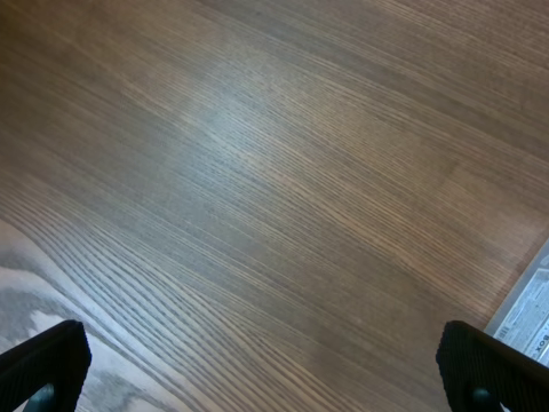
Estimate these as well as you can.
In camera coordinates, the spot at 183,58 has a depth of 35 centimetres.
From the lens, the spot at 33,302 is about 36 centimetres away.
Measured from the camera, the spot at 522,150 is 31 centimetres away.
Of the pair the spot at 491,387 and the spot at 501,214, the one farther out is the spot at 501,214.
